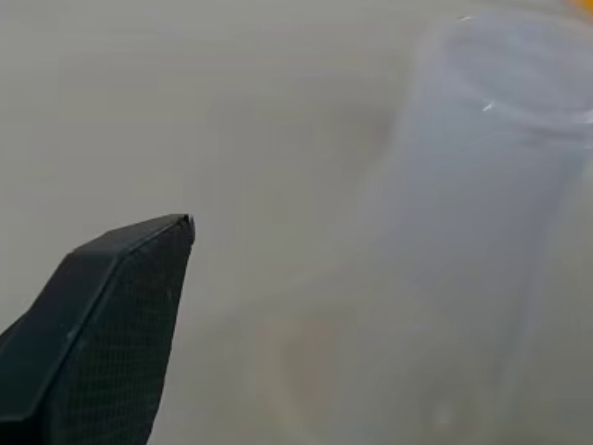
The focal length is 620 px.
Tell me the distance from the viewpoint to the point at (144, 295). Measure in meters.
Approximately 0.082 meters.
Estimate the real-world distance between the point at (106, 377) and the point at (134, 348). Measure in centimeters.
They're about 0.8 centimeters apart.
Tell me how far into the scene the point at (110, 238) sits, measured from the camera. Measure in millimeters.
Around 85 millimeters.
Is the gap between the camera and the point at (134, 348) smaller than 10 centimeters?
yes
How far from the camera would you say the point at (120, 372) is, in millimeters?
The point at (120, 372) sits about 73 millimeters away.
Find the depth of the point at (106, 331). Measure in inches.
Its depth is about 2.8 inches.
